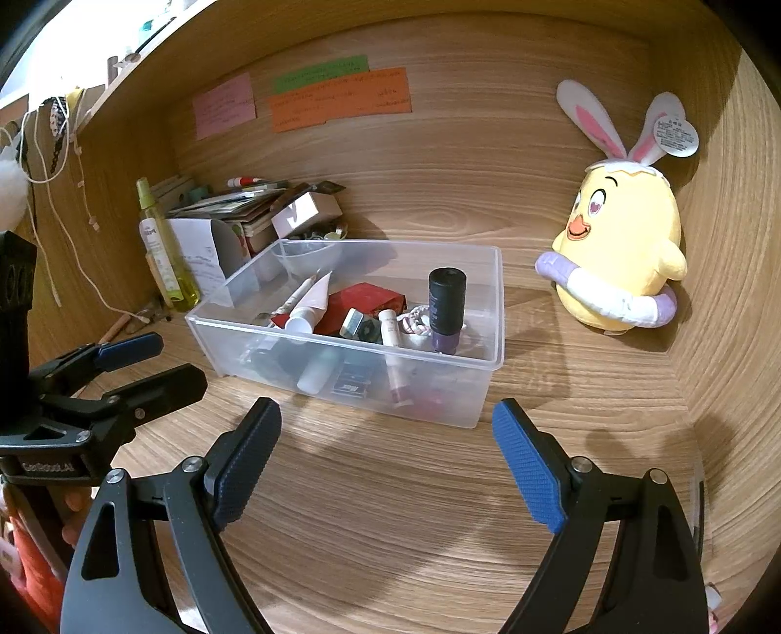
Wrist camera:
Q: For the yellow bunny-eared plush, the stationary target, which direction must the black cap seen at [445, 283] be moved horizontally in the image?
A: right
Q: Is the black cap seen at [445, 283] too wide to fit between the fingers when they open to 6 centimetres?
A: no
